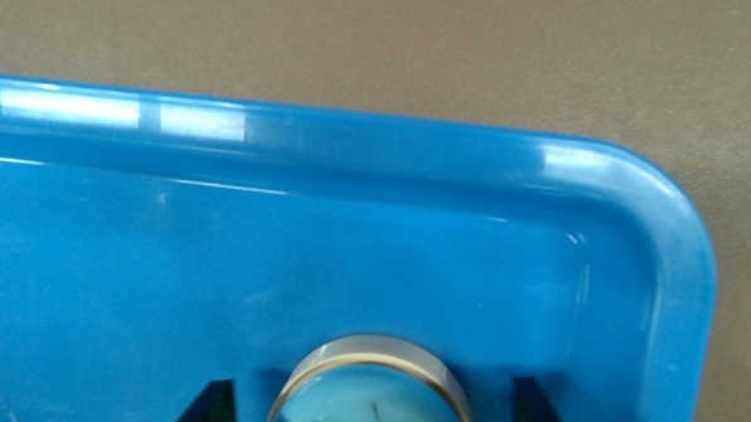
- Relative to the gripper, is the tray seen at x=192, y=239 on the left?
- Yes
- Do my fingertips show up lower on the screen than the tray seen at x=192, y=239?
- Yes
